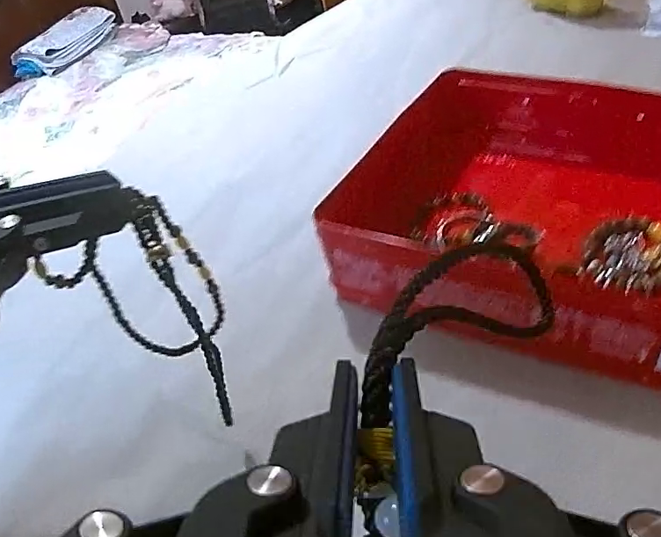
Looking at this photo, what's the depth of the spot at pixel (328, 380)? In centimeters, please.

~32.0 centimeters.

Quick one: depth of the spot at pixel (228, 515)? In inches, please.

~2.9 inches.

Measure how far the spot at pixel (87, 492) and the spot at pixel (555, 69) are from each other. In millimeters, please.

~606 millimeters.

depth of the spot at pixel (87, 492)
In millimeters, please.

~289 millimeters.

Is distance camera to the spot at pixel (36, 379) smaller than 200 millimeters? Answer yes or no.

No.

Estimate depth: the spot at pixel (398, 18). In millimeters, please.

~771 millimeters.

